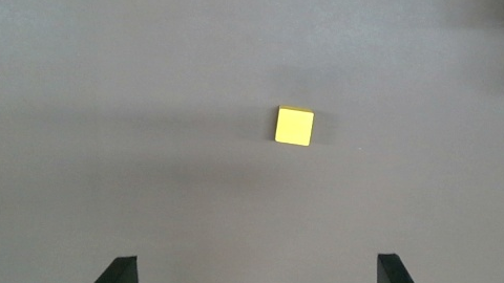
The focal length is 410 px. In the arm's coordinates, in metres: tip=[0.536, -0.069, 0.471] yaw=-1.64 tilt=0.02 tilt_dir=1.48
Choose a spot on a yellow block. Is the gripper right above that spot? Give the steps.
Yellow block: at (294, 126)
Where the gripper would land: (281, 121)
Error right in the picture ≈ 0.018 m
Error up in the picture ≈ -0.006 m
Picture right, in the arm's axes = (cos(yaw), sin(yaw)) = (cos(-1.64), sin(-1.64)) = (-0.069, -0.998)
Picture up, in the arm's axes = (-sin(yaw), cos(yaw)) = (0.998, -0.069)
Move = error right × picture right + error up × picture up = 0.018 × (-0.069, -0.998) + (-0.006) × (0.998, -0.069) = (-0.007, -0.018) m
New position = tip + move = (0.536, -0.069) + (-0.007, -0.018) = (0.529, -0.087) m
Length of the move = √((-0.007)² + (-0.018)²) = 0.019 m
Lined up (within 0.02 m)? 0.019 < 0.02, so yes
